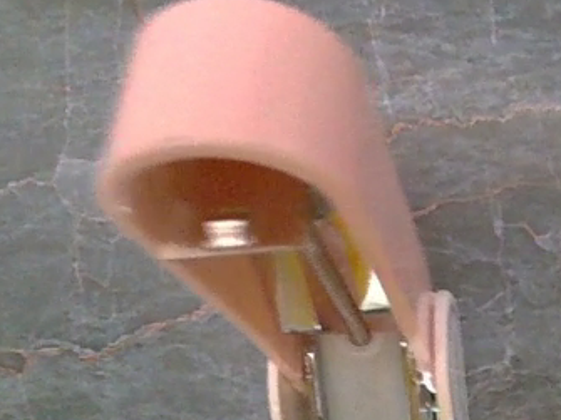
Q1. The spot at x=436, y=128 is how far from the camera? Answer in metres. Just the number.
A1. 0.114

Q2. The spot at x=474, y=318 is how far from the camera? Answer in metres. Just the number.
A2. 0.111

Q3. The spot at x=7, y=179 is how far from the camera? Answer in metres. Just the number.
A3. 0.144

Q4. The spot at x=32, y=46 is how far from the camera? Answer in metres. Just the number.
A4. 0.143

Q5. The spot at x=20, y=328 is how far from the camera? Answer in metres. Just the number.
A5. 0.142

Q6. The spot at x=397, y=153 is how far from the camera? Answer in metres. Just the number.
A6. 0.117

